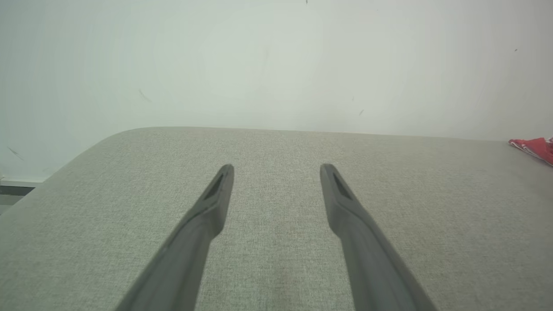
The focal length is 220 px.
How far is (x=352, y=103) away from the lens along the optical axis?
60.4cm

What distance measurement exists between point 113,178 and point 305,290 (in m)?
0.284

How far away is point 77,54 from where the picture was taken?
20.32 inches

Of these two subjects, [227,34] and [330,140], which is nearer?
[330,140]

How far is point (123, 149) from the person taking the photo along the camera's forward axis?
360mm

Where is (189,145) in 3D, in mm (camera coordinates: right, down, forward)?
(-149, -16, 369)

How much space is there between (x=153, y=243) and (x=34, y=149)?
76.0 cm

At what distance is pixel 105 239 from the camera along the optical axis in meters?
0.203

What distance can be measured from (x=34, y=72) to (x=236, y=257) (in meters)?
0.749

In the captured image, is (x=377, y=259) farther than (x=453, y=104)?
No

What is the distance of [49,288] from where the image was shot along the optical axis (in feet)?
0.530

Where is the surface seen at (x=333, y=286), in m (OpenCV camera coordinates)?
(0.048, 0.111, 0.177)

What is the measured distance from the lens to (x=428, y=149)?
40.5cm

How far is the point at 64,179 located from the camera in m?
0.291

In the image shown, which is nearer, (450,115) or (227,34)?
(227,34)

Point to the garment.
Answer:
[538, 149]

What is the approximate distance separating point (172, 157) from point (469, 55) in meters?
0.751

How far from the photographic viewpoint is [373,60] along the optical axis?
0.556m
